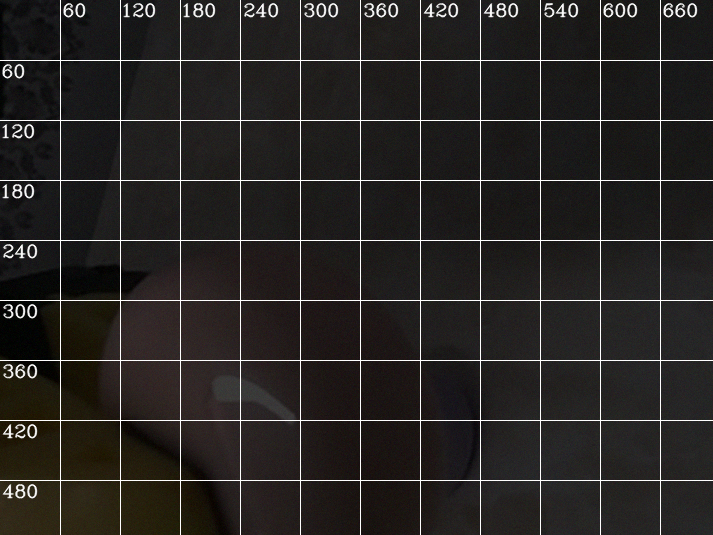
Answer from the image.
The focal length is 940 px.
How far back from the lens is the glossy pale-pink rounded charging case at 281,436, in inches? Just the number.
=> 4.0
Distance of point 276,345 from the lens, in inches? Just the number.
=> 4.0
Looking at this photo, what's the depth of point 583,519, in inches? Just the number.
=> 10.8
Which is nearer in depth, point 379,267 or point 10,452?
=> point 10,452
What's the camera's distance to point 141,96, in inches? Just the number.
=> 29.5
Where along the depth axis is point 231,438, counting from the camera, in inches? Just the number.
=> 4.2
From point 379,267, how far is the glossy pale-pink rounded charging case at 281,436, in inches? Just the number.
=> 11.9
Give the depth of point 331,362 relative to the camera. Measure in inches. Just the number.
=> 4.1
